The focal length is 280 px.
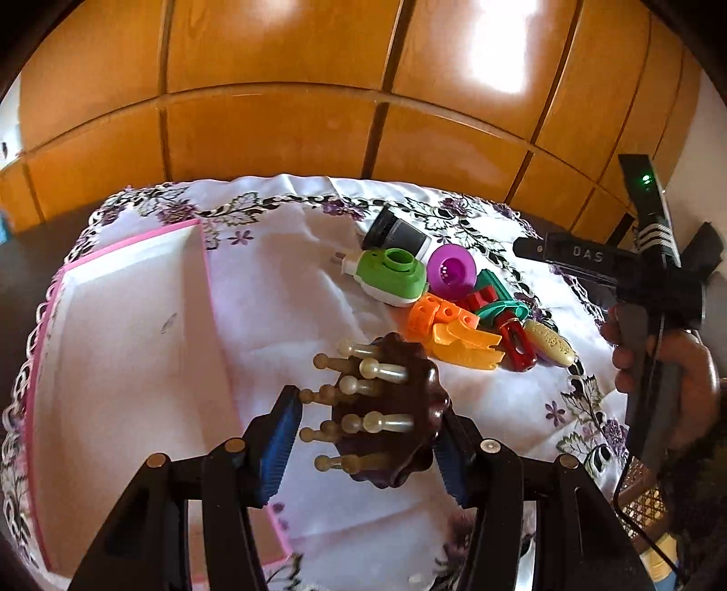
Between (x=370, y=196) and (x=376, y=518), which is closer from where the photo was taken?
(x=376, y=518)

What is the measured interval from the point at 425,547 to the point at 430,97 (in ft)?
2.01

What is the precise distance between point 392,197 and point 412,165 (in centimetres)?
15.2

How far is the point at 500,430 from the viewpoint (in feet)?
0.64

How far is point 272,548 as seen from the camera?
0.11 metres

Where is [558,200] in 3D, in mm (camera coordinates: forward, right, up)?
(635, 596, 354)

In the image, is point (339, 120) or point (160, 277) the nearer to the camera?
point (160, 277)

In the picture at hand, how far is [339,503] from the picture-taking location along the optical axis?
0.14m

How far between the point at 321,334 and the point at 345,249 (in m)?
0.12

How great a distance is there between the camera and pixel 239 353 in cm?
19.4

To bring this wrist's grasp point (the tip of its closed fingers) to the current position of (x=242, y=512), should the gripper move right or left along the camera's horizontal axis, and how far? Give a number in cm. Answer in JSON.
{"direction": "left", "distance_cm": 2.6}

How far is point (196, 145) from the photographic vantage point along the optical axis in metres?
0.35

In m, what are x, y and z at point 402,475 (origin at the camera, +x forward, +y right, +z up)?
(0.088, 0.015, -0.056)

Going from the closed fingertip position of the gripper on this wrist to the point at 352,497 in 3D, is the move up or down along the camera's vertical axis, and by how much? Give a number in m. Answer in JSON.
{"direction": "down", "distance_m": 0.075}

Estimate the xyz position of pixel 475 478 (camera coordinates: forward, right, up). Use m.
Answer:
(0.063, 0.031, -0.044)

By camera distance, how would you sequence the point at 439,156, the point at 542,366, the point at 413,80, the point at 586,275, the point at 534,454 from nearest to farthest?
the point at 586,275 → the point at 534,454 → the point at 542,366 → the point at 413,80 → the point at 439,156

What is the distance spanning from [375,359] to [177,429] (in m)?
0.15

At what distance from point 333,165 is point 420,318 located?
0.38 metres

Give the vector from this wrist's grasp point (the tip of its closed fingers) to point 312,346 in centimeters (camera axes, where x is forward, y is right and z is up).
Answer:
(8.2, -3.7, 1.3)

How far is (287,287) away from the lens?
0.814 feet

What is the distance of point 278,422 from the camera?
0.08 m

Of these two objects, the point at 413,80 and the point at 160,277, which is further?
the point at 413,80

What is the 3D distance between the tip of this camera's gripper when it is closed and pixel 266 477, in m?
0.07

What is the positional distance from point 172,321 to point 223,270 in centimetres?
7.4

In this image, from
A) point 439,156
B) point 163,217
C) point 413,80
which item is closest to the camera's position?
point 163,217

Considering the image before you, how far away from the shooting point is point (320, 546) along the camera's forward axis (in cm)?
12.1

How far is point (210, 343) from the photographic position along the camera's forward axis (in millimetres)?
191
